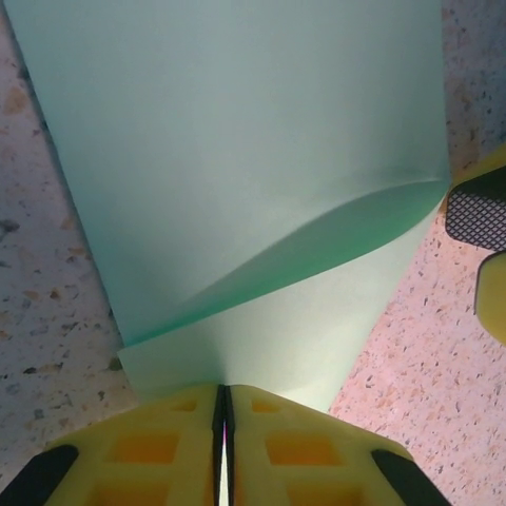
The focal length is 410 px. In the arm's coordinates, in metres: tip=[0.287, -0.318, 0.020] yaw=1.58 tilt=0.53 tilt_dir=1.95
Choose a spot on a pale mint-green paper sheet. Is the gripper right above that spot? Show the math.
Pale mint-green paper sheet: pixel (248, 144)
Where the gripper would land: (210, 386)
Offset right in the picture ≈ 0.011 m
Offset up in the picture ≈ 0.056 m
Picture right, in the arm's axes = (cos(yaw), sin(yaw)) = (cos(1.58), sin(1.58)) = (-0.009, 1.000)
Picture up, in the arm's axes = (-sin(yaw), cos(yaw)) = (-1.000, -0.009)
Move = offset right * picture right + offset up * picture up = 0.011 * (-0.009, 1.000) + 0.056 * (-1.000, -0.009) = (-0.056, 0.010) m
New position = tip + move = (0.287, -0.318) + (-0.056, 0.010) = (0.231, -0.308) m
Distance to move = sqrt((-0.056)^2 + 0.010^2) = 0.057 m
Lined up (within 0.02 m)? 0.057 >= 0.02, so no
